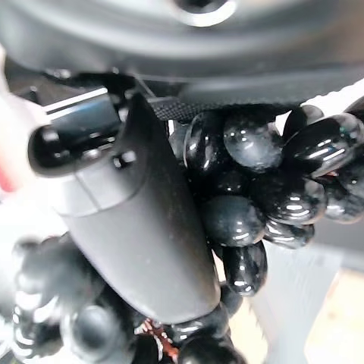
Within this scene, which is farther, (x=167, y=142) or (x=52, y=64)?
(x=167, y=142)

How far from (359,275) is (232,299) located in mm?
356

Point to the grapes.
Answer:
(269, 182)

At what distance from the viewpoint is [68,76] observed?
0.166 feet

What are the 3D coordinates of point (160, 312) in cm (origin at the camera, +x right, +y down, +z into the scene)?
(-0.8, 4.6, 7.8)

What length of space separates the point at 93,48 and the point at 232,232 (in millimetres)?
64

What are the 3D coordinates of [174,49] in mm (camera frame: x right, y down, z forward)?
(-1, -24, 42)

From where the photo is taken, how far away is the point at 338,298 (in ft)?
1.124

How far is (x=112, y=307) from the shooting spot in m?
0.076

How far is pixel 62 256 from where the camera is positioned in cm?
7.5

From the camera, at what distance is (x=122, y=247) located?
62 millimetres

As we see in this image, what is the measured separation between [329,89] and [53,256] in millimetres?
93

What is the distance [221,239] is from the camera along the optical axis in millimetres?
81

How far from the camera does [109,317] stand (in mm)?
75

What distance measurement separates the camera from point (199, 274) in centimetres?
7.6

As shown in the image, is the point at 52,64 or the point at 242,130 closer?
the point at 52,64

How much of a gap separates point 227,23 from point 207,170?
50mm
